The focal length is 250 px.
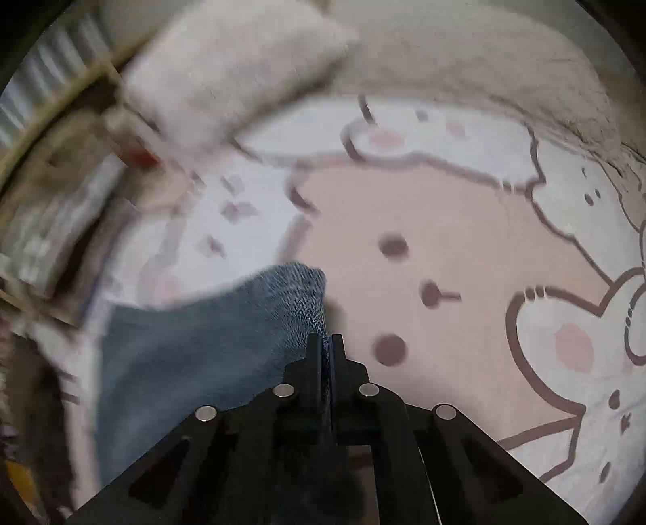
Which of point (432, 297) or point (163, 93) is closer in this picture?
point (432, 297)

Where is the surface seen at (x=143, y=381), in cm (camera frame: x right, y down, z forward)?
(-17.4, 9.9, 17.9)

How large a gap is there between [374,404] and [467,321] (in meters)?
0.14

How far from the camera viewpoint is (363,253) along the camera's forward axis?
221 millimetres

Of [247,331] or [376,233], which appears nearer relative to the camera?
[247,331]

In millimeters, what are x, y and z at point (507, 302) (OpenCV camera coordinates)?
(160, 20, 176)

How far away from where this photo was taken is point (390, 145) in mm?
288

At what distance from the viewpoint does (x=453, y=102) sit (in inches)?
12.45

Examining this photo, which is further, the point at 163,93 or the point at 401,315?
the point at 163,93

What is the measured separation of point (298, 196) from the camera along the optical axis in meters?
0.27

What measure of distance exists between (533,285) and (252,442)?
0.25 metres

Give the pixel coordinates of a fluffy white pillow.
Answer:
(226, 69)

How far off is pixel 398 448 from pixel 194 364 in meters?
0.19

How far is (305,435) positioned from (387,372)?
0.388 ft

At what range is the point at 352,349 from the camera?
0.18 m

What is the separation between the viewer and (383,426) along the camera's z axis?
61 mm

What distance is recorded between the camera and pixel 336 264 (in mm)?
220

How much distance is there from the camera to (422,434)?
0.06m
